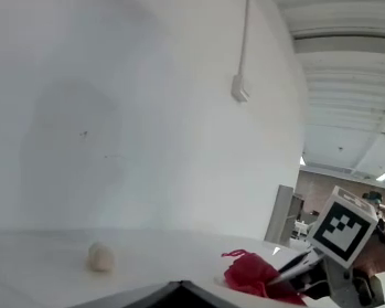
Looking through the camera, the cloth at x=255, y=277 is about 22 centimetres away.
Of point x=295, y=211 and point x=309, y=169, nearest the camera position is point x=295, y=211.
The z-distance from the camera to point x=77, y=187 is 29 centimetres.
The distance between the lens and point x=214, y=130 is 61 centimetres.
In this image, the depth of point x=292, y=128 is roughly 147 centimetres.
